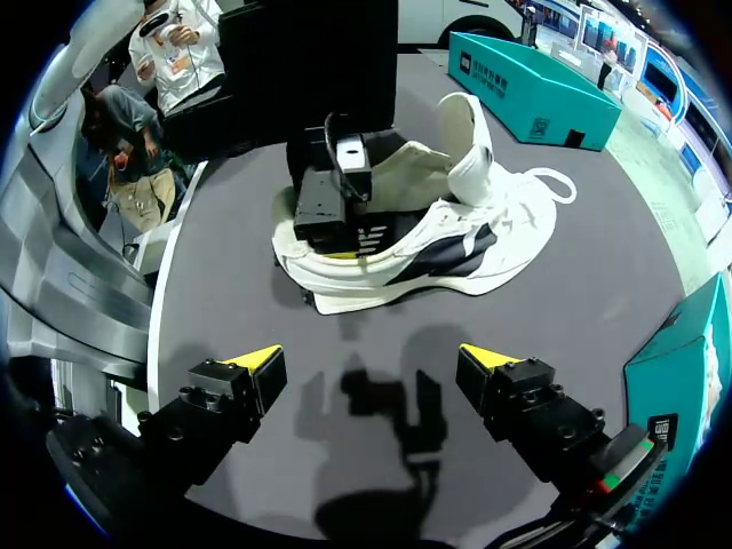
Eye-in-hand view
Please verify whether the lens is less than 20cm from the surface at (309, 167). Yes.
Taking 20cm as the threshold, is the surface at (504, 161) beyond it from the camera? Yes.
In this image, is the surface at (257, 284) over 51cm away from the camera? No.
Which is the closer of the two, the surface at (181, 230) or the surface at (305, 340)? Reply in plain English. Comparing the surface at (181, 230) with the surface at (305, 340), the nearer to the camera is the surface at (305, 340).
